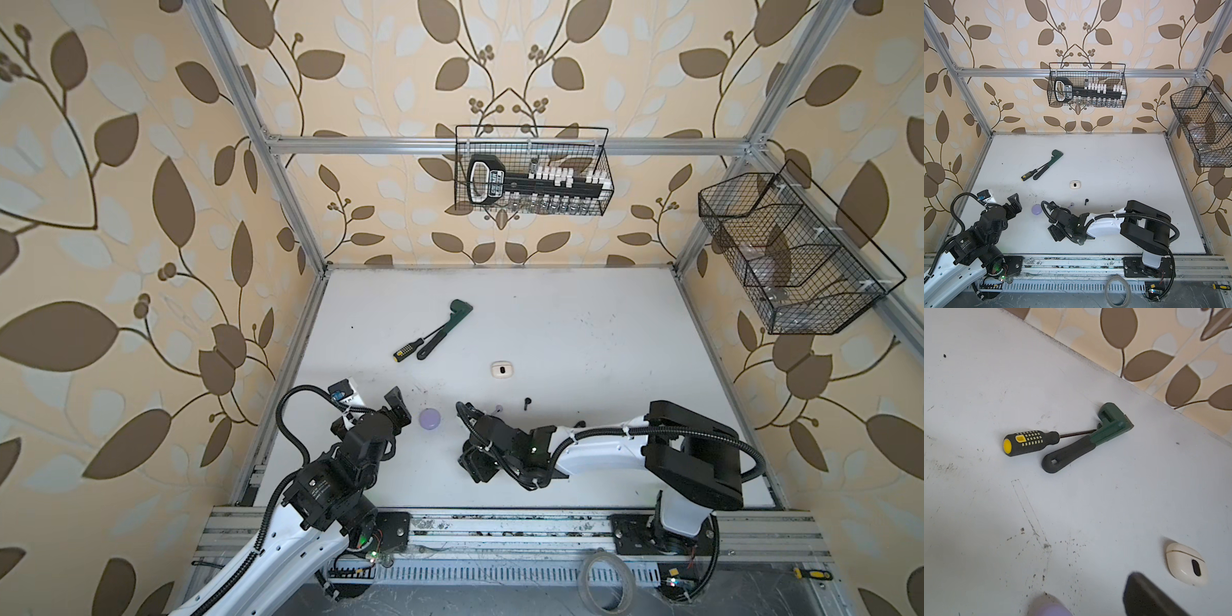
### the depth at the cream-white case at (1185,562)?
361 millimetres

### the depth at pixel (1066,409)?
427 millimetres

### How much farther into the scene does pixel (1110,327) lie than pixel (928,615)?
384 millimetres

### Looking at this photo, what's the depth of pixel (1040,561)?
261 millimetres

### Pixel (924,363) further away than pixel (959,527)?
yep

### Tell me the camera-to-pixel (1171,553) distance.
368 millimetres

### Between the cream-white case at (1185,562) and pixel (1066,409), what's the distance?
267 millimetres

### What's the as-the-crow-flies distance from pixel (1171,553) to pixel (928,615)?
308 millimetres

